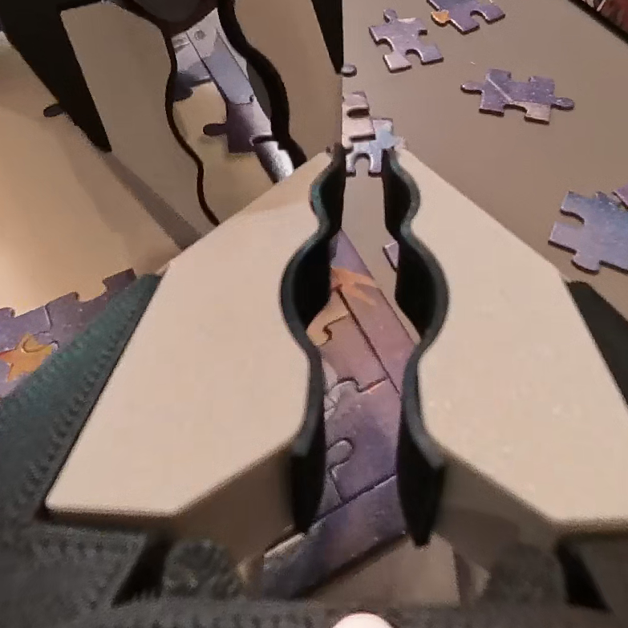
**Question:** At what distance from the camera does the surface at 133,149 appear? Answer in a sentence.
**Answer:** From the lens, the surface at 133,149 is about 0.190 m away.

**Question:** Give the 3D distance separating the surface at 205,302 and the surface at 208,288. Reply in plain English.
**Answer:** Straight-line distance, the surface at 205,302 to the surface at 208,288: 0.003 m.

**Question:** Taking depth into account, what's the distance between the surface at 561,204 and the surface at 133,149? Answer in a sentence.
**Answer:** A straight line from the surface at 561,204 to the surface at 133,149 would be 0.162 m long.

**Question:** Which sits further from the lens, the surface at 561,204 or the surface at 205,302? Answer in a sentence.
**Answer:** Comparing the surface at 205,302 with the surface at 561,204, the object at greater depth is the surface at 561,204.

